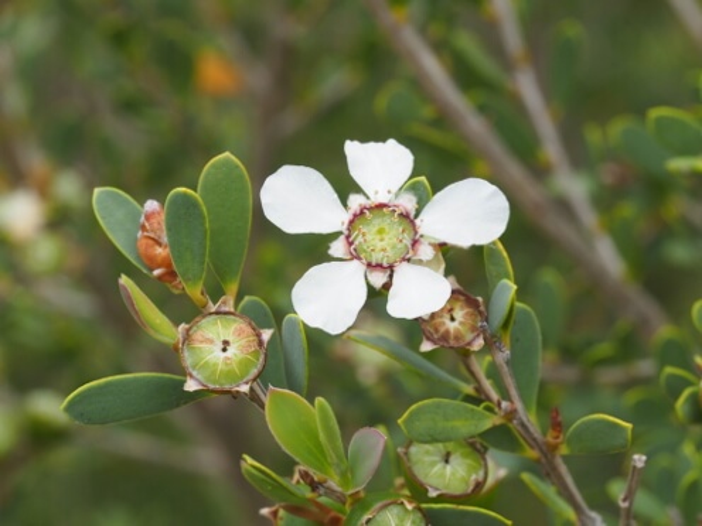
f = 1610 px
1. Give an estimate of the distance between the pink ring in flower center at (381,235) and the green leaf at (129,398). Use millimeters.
24
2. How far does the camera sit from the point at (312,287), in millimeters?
129
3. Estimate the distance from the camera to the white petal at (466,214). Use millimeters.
129
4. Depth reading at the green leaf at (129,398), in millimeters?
129
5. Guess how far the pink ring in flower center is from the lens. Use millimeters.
132
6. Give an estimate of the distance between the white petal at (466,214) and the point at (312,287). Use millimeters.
14
